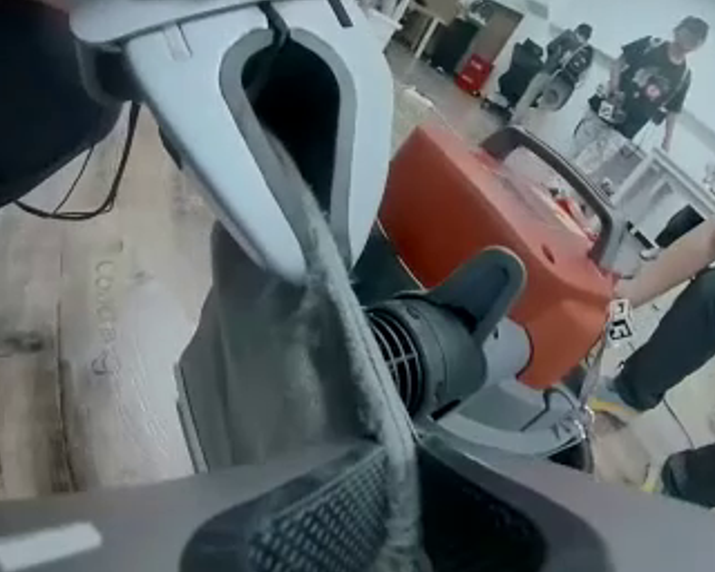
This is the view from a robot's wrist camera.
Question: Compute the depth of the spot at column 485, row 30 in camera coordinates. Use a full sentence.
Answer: The depth of the spot at column 485, row 30 is 394.6 cm.

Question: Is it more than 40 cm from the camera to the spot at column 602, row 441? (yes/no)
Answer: Yes

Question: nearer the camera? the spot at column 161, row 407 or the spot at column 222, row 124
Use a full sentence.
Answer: Measured from the camera, the closer of the spot at column 161, row 407 and the spot at column 222, row 124 is the spot at column 222, row 124.

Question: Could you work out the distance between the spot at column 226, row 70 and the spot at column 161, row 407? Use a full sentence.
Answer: The straight-line distance between the spot at column 226, row 70 and the spot at column 161, row 407 is 47.2 cm.

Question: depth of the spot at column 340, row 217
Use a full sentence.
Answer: In this image, the depth of the spot at column 340, row 217 is roughly 11.0 cm.

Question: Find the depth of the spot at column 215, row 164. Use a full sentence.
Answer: From the viewpoint of this photo, the spot at column 215, row 164 is 9.3 cm away.

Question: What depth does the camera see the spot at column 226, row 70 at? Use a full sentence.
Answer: The range from the camera to the spot at column 226, row 70 is 9.2 cm.

